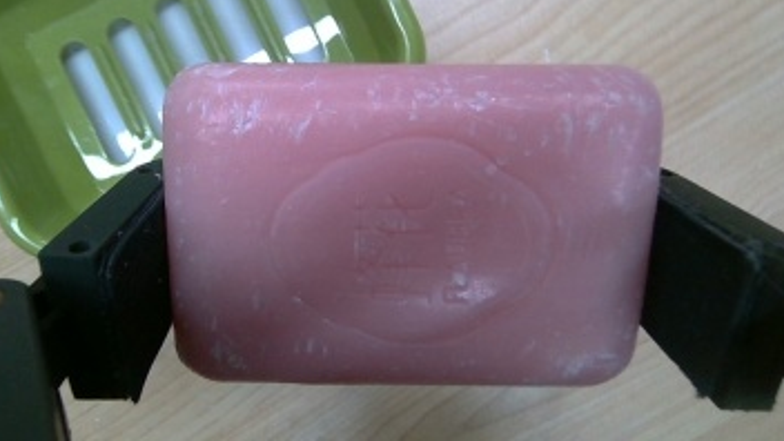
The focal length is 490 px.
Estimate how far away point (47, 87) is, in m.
0.157
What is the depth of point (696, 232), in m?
0.064
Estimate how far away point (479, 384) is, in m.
0.075
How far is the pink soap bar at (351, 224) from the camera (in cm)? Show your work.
Physical size: about 7.0 cm
Edge pixels: (168, 224), (651, 224)
Size in the image = 651 - 168 = 483 px
Distance = focal length * physical size / size in the image = 490 * 7.0 / 483 = 7.1 cm
